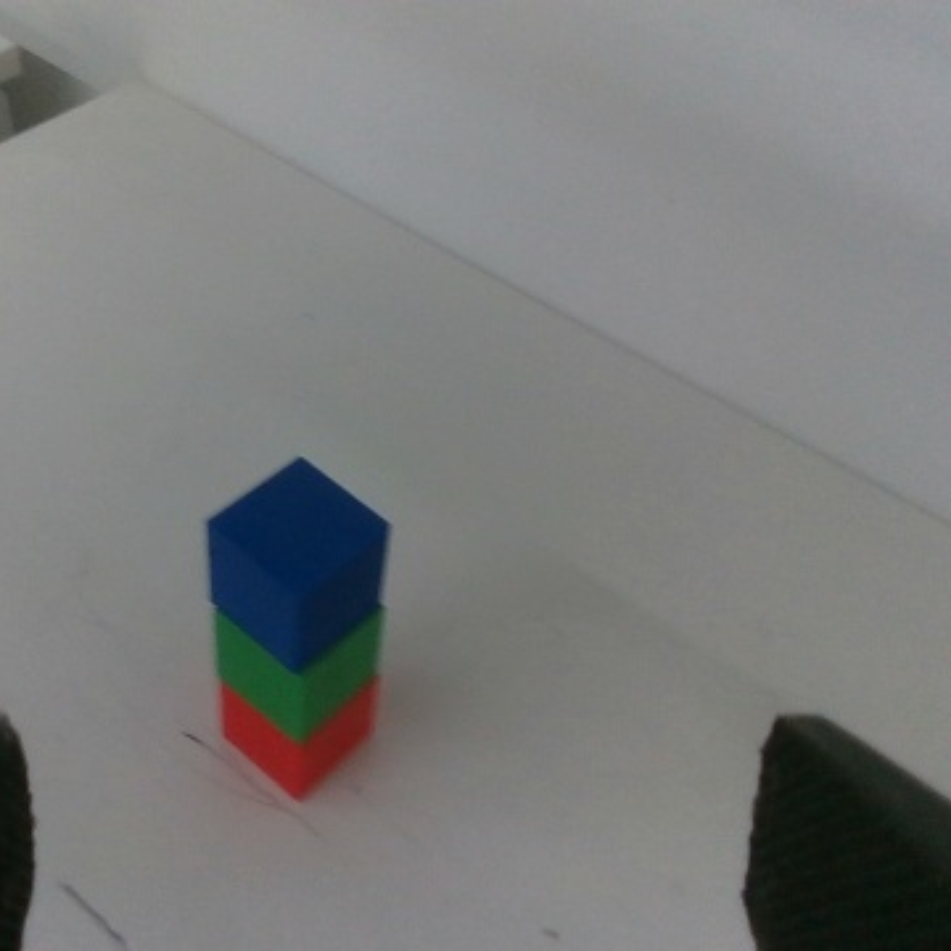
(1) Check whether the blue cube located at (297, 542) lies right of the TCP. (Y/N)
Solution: N
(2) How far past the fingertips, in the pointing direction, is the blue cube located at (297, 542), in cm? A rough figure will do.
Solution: 30 centimeters
